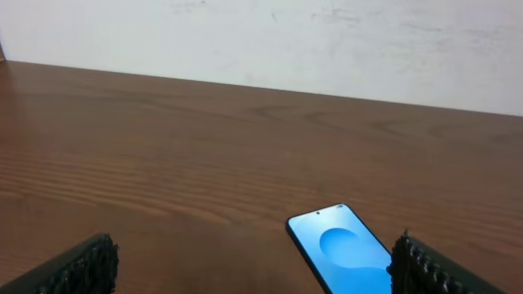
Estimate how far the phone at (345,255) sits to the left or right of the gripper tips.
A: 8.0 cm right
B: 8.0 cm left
A
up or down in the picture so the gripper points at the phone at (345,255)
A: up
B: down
B
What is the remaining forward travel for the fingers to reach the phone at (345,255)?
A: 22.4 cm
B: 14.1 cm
B
